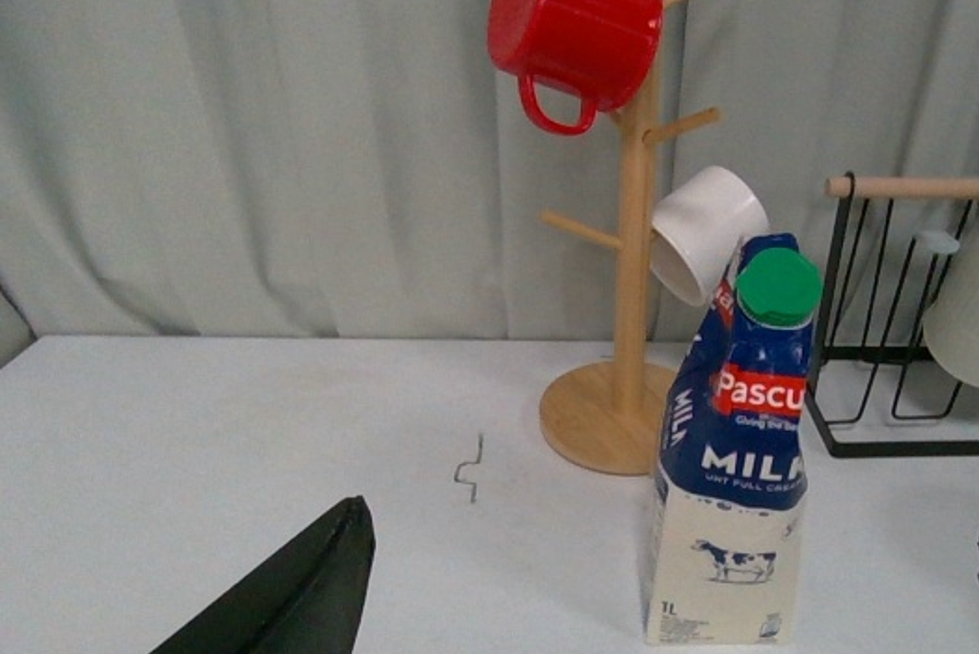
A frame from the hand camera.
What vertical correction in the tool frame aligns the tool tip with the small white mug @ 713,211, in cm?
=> down 9.1
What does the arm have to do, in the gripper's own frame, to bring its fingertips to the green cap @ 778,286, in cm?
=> right 6.2; down 5.3; forward 18.3
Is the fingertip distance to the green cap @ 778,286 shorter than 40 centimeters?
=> Yes
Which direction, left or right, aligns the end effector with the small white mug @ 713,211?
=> right
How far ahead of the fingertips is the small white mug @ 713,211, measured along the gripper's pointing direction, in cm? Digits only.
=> 37.3
